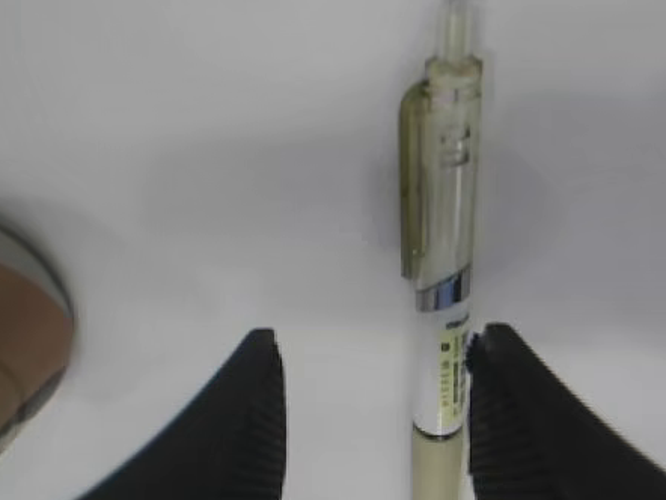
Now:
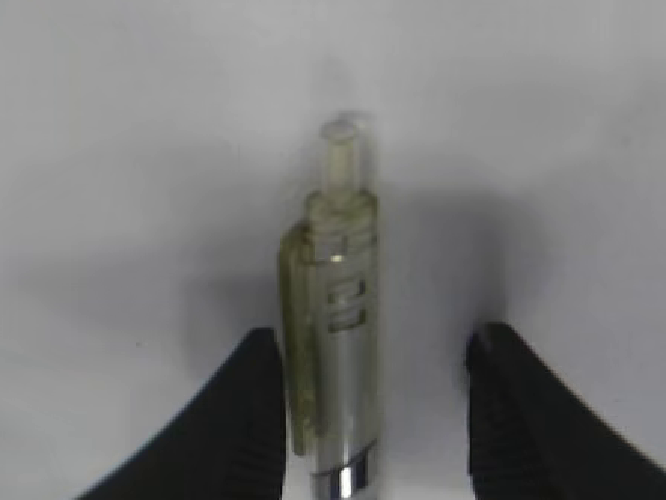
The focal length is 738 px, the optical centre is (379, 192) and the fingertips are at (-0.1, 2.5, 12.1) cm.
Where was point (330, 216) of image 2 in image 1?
[445, 72]
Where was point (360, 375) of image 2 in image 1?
[461, 208]
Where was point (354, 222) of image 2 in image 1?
[464, 77]
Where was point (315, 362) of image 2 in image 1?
[422, 200]
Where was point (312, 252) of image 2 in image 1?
[429, 102]
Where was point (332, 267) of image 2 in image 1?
[444, 114]
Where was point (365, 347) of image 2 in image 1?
[468, 183]
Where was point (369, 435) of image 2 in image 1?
[465, 260]
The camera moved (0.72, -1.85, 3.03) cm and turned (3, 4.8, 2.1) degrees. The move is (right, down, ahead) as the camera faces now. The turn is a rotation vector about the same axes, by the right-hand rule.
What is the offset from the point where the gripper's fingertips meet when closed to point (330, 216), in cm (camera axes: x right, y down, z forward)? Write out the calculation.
In image 1: (445, 72)
Lens distortion: small
Corrected for the turn = (445, 72) rotated by (-3, -4.8, -2.1) degrees = (379, 111)
Shift in y = 111 - 216 = -105 px
Pixels from centre = 111 - 192 = -81 px
Depth = (focal length * move down - pixels from centre * move ahead) / shift = (738 * (-1.85) - (-81) * 3.03) / (-105) = (-1365.3 - (-245.43)) / (-105) = -1119.87 / (-105) = 10.7 cm
Right of the camera = (x - centre x) * depth / focal length = (330 - 379) * 10.7 / 738 = -0.7 cm
Down from the camera = (y - centre y) * depth / focal length = (216 - 192) * 10.7 / 738 = 0.3 cm
From the fingertips = (right, down, depth) - fingertips = (-0.7, 0.3, 10.7) - (-0.1, 2.5, 12.1) = (-0.6, -2.2, -1.4) cm
Is that point where the fingertips would close? no
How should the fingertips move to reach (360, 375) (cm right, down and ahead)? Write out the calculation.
In image 1: (461, 208)
Lens distortion: small
Corrected for the turn = (461, 208) rotated by (-3, -4.8, -2.1) degrees = (400, 245)
Shift in y = 245 - 375 = -130 px
Pixels from centre = 245 - 192 = 53 px
Depth = (focal length * move down - pixels from centre * move ahead) / shift = (738 * (-1.85) - 53 * 3.03) / (-130) = (-1365.3 - 160.59) / (-130) = -1525.89 / (-130) = 11.7 cm
Right of the camera = (x - centre x) * depth / focal length = (360 - 379) * 11.7 / 738 = -0.3 cm
Down from the camera = (y - centre y) * depth / focal length = (375 - 192) * 11.7 / 738 = 2.9 cm
From the fingertips = (right, down, depth) - fingertips = (-0.3, 2.9, 11.7) - (-0.1, 2.5, 12.1) = (-0.2, 0.4, -0.4) cm
Is that point where the fingertips would close? yes
